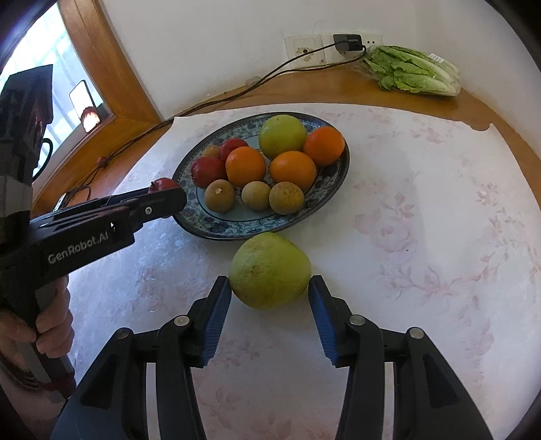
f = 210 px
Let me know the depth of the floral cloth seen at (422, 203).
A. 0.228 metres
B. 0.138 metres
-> B.
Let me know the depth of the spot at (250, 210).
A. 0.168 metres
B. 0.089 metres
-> A.
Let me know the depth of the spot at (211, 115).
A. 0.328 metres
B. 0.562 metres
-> A.
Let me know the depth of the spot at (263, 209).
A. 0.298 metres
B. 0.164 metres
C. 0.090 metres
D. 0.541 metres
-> B.
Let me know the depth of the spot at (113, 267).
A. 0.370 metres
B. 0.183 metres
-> B.
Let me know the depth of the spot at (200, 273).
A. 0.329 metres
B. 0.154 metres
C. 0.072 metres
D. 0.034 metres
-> B.
